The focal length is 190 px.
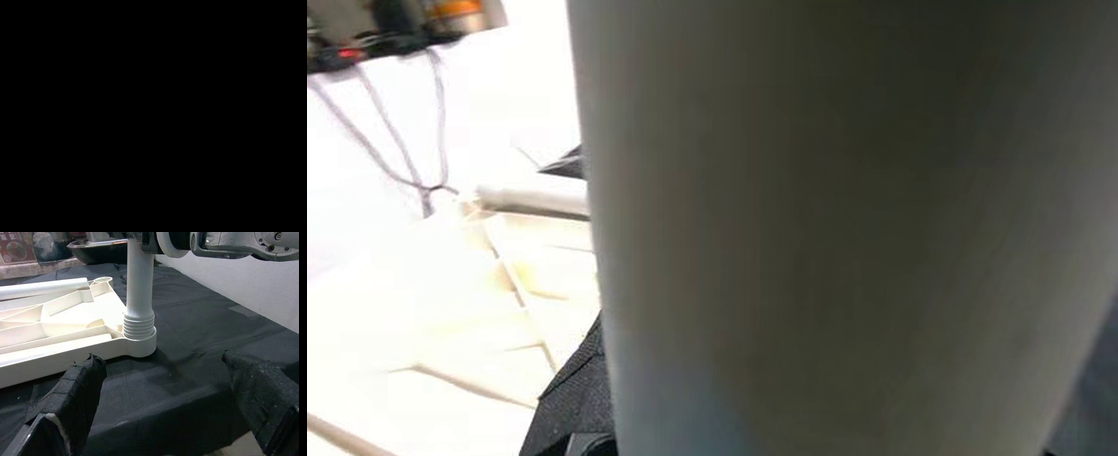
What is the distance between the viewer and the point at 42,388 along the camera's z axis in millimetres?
252

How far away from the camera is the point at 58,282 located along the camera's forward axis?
1.578 feet

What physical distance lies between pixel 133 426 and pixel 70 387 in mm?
153

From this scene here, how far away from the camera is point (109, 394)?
24.1cm

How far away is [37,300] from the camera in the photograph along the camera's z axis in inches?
18.15

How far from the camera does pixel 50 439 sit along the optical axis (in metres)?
0.059

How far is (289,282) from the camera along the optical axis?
14.87 inches

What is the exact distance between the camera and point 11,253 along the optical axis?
99.9cm

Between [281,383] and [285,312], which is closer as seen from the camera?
[281,383]

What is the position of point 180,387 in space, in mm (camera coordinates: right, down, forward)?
(37, 56, 245)

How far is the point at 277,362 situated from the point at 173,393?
0.164 m

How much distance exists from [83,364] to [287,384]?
81mm

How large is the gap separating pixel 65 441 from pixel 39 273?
122.8 centimetres

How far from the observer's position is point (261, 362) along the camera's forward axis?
0.082 metres

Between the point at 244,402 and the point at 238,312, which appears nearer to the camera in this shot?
the point at 244,402

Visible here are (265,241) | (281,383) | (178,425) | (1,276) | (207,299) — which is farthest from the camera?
(1,276)

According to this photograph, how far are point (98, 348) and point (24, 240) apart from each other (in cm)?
108.3

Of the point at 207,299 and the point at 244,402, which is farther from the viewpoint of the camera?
the point at 207,299

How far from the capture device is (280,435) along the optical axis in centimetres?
6.6

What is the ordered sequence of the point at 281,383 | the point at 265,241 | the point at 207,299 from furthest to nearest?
the point at 207,299
the point at 265,241
the point at 281,383

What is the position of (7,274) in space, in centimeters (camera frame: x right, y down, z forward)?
(-77.4, -37.0, 100.5)

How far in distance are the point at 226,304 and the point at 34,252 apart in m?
1.064

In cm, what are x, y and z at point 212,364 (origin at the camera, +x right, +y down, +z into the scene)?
(8.7, 3.1, 27.7)
